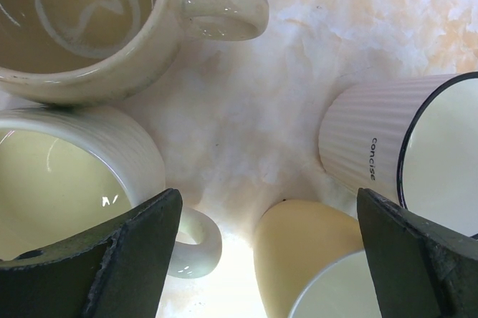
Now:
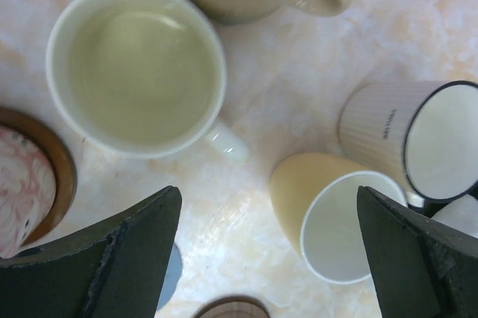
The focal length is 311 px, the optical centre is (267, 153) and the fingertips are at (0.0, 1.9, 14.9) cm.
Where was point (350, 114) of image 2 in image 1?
[328, 138]
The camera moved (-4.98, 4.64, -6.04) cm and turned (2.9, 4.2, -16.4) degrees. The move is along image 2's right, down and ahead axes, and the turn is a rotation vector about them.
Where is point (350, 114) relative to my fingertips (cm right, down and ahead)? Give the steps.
Match in image 1: (328, 138)
Lens distortion: small
Corrected for the turn = (328, 138) rotated by (-2.9, -4.2, 16.4) degrees = (304, 168)
Parallax in y = 168 - 114 = 54 px
Pixels from centre = 168 - 153 = 15 px
Depth = (focal length × move down - pixels from centre × move ahead) / parallax = (311 × 4.64 - 15 × (-6.04)) / 54 = (1443.04 - (-90.6)) / 54 = 1533.64 / 54 = 28.4 cm
Right of the camera = (x - centre x) × depth / focal length = (350 - 267) × 28.4 / 311 = 7.6 cm
Down from the camera = (y - centre y) × depth / focal length = (114 - 153) × 28.4 / 311 = -3.6 cm
From the fingertips = (right, down, depth) - fingertips = (7.6, -3.6, 28.4) - (0.0, 1.9, 14.9) = (7.6, -5.5, 13.5) cm
Is that point where the fingertips would close? no
